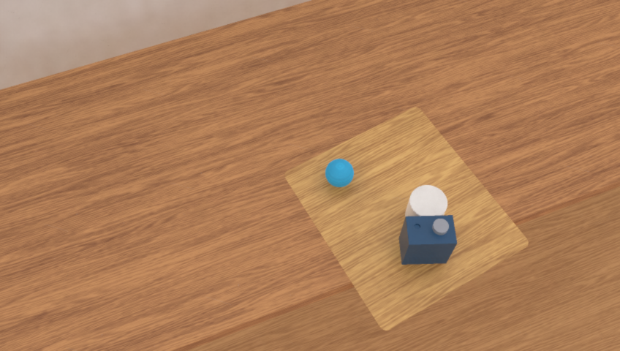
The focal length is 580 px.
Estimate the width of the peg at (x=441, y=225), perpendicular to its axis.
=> approximately 2.0 centimeters
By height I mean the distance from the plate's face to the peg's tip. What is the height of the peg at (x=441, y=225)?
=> approximately 0.8 centimeters
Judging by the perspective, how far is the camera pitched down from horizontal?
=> approximately 61°
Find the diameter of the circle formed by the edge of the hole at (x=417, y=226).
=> approximately 0.8 centimeters
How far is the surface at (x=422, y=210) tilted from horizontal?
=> approximately 0°
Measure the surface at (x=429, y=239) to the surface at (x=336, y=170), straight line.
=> approximately 17.4 centimeters
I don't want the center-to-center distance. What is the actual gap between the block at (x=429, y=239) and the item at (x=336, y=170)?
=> approximately 10.6 centimeters
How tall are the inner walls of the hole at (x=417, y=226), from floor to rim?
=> approximately 0.3 centimeters
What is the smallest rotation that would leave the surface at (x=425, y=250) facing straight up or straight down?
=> approximately 90°
